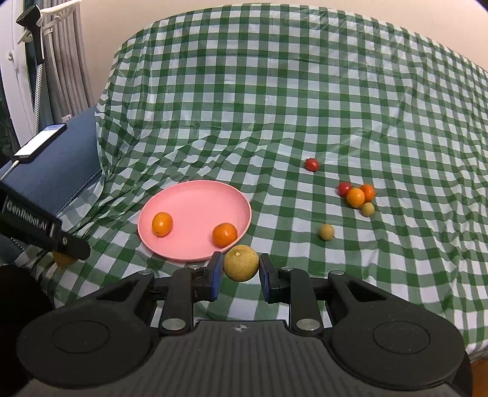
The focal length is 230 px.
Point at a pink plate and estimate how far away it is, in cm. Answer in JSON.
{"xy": [197, 205], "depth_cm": 42.9}
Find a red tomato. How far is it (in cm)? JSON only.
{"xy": [312, 164], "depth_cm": 50.8}
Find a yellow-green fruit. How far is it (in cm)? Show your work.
Location: (241, 261)
Opposite edges: (241, 244), (241, 281)
Apparent size = 281 - 244 = 37 px
True size ~ 2.3 cm
Depth = focal length * true size / apparent size = 230 * 2.3 / 37 = 14.3 cm
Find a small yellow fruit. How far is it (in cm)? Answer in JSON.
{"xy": [326, 233], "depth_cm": 35.3}
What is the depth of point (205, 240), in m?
0.365
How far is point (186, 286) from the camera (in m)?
0.081
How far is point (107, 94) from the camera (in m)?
0.542
